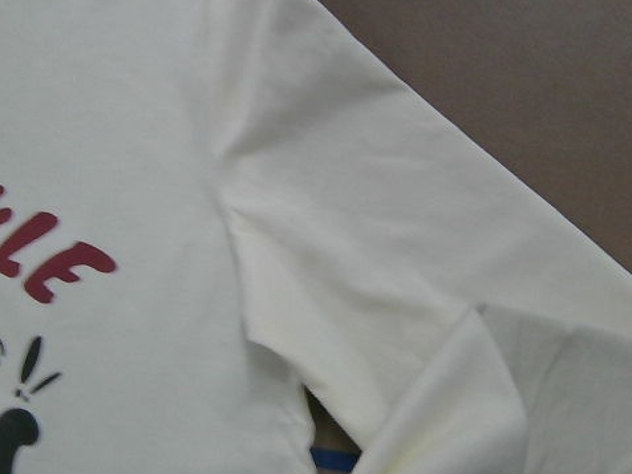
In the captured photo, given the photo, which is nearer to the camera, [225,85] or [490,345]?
[490,345]

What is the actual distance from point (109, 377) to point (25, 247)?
3.53 inches

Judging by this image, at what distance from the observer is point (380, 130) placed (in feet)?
1.016

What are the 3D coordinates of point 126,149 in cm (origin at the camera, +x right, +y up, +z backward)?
(-10.5, 4.9, -33.7)

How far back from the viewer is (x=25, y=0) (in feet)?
1.166

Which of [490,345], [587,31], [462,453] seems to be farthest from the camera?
[587,31]

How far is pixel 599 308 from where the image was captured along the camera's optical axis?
0.283 meters

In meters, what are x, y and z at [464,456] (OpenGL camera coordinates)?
(0.050, -0.074, -0.210)

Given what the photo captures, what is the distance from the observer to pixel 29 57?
0.353m

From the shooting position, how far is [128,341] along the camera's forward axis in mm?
325

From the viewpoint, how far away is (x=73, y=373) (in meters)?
0.331

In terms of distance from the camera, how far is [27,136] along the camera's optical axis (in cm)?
35.0

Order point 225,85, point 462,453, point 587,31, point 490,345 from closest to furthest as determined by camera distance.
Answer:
point 462,453
point 490,345
point 587,31
point 225,85

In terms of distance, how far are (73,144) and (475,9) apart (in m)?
0.228

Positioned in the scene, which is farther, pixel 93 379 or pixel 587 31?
pixel 93 379

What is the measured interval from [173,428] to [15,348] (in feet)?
0.342

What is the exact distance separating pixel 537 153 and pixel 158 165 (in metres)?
0.195

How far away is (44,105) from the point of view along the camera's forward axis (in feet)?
1.146

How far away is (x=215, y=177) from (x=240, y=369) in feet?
0.333

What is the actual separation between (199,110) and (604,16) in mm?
206

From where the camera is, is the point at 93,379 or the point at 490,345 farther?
the point at 93,379

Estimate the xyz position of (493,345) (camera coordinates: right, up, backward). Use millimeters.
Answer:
(67, -41, -235)

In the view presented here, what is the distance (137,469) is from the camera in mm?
321
